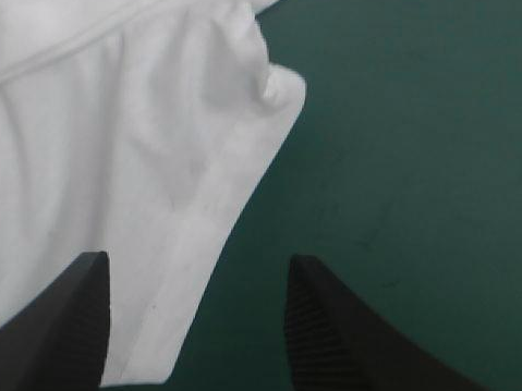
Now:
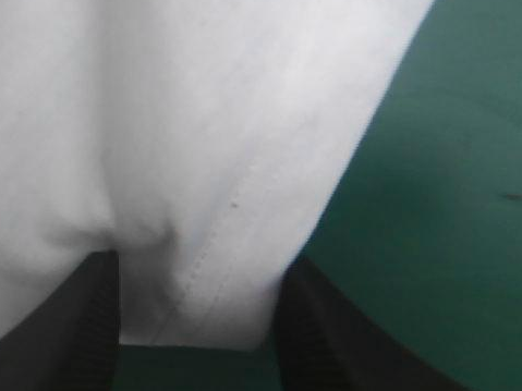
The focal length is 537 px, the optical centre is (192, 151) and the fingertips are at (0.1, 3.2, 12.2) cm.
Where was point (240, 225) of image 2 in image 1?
[156, 316]
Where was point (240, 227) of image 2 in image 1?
[156, 317]
